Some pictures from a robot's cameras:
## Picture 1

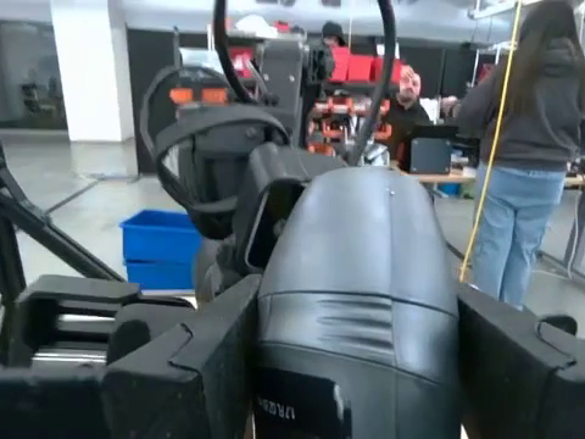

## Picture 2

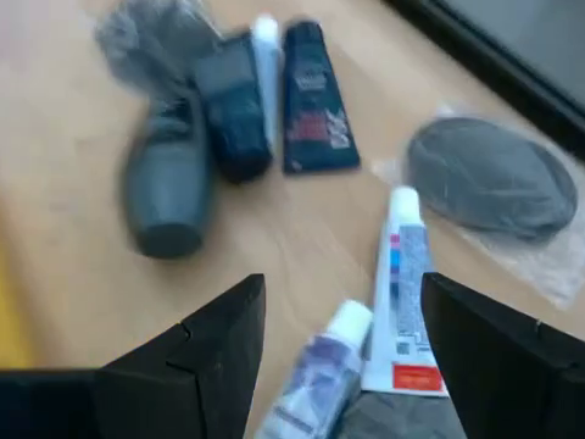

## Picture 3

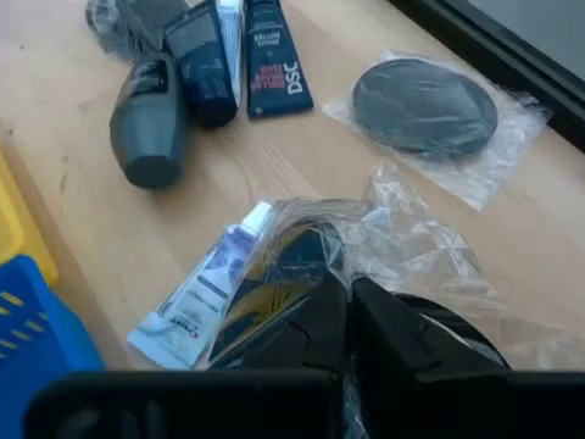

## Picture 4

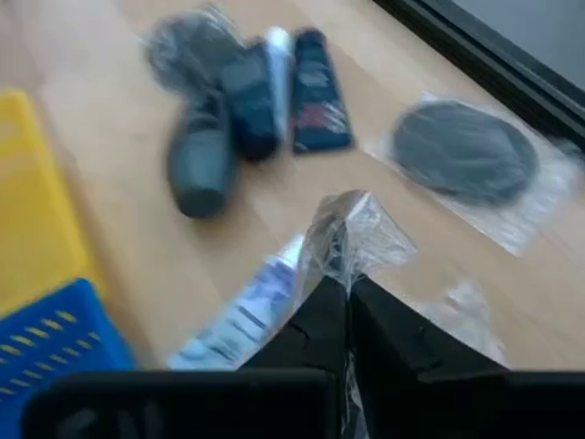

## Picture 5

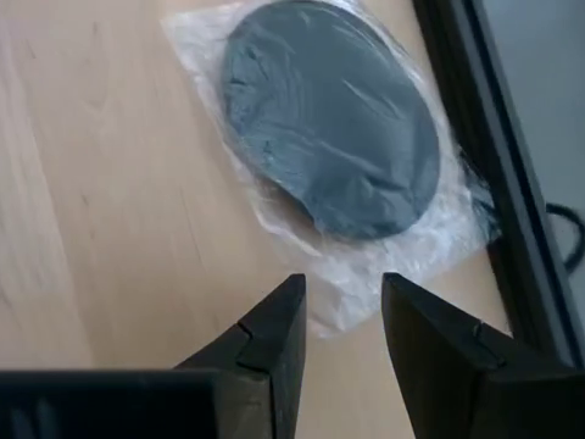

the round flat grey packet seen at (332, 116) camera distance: 0.5 ft
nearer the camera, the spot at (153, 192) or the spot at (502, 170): the spot at (153, 192)
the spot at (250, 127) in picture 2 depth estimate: 0.7 ft
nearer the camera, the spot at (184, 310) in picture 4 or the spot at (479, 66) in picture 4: the spot at (184, 310) in picture 4
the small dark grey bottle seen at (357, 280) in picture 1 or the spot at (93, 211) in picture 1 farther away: the spot at (93, 211) in picture 1
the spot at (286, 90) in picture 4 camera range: 1.0 ft
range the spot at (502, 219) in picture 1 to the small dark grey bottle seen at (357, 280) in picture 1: 6.3 ft
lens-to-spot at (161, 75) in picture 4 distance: 1.1 ft
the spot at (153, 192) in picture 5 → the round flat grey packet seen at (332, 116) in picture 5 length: 0.2 ft
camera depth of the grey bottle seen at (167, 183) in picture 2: 0.6 ft
